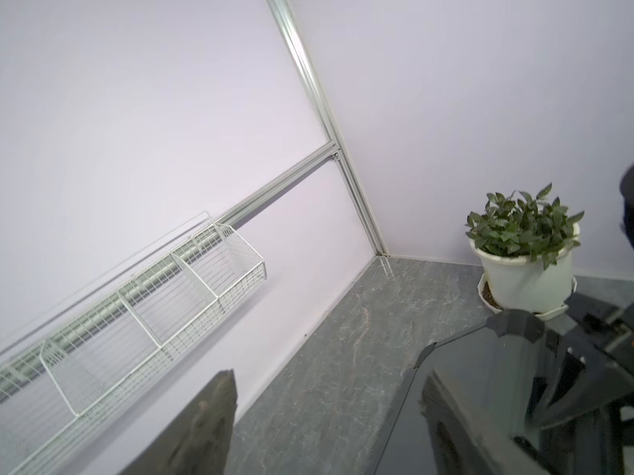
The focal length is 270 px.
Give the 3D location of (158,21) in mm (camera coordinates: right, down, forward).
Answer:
(-330, -422, 559)

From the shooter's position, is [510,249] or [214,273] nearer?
[510,249]

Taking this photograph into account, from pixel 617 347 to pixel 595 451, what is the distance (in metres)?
0.07

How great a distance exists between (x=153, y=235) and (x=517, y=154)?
2.508 feet

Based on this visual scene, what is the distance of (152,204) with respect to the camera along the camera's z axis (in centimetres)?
55.7

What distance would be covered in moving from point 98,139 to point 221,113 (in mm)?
247

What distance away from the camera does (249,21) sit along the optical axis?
0.68m

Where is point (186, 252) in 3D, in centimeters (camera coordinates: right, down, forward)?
(-27.8, 3.0, 57.9)

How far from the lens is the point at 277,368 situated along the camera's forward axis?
2.367 ft

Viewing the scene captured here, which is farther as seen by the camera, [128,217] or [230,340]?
[230,340]

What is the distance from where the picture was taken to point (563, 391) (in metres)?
0.20

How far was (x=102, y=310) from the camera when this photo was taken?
504mm

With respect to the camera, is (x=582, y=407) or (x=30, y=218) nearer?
(x=582, y=407)

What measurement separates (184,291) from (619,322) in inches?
25.85

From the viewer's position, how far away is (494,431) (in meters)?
0.07

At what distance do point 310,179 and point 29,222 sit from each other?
60.0 cm

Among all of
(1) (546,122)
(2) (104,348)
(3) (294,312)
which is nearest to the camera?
(1) (546,122)

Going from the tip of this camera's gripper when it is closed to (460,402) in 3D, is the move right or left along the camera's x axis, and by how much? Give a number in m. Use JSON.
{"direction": "right", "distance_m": 0.038}

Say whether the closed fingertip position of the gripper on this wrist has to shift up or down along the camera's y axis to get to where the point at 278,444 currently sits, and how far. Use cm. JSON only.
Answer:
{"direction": "down", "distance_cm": 34.3}

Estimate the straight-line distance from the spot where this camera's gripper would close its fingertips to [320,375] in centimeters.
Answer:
59.8

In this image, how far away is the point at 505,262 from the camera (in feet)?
1.48

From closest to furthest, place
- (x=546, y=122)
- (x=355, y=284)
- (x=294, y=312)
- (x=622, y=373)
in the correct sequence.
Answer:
(x=622, y=373), (x=546, y=122), (x=294, y=312), (x=355, y=284)

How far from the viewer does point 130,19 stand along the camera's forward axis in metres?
0.53

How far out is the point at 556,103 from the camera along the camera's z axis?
17.87 inches

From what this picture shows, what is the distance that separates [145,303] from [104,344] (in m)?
0.09

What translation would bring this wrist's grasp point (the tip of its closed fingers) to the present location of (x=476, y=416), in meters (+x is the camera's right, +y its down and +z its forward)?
(0.040, -0.005, -0.026)

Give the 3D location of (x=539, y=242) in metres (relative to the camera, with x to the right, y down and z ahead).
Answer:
(0.354, 0.007, 0.414)
